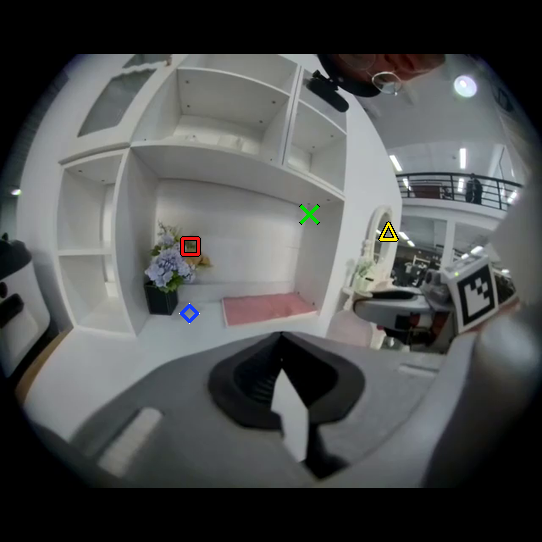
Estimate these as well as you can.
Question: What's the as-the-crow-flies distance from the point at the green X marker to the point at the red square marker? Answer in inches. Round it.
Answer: Approximately 23 inches

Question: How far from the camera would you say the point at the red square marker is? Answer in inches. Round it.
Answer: Approximately 18 inches

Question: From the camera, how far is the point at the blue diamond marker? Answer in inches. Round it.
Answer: Approximately 17 inches

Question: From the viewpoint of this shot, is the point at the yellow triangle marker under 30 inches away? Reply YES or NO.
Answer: NO

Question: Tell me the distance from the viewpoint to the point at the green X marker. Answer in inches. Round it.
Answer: Approximately 25 inches

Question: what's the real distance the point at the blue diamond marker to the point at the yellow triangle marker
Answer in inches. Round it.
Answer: Approximately 75 inches

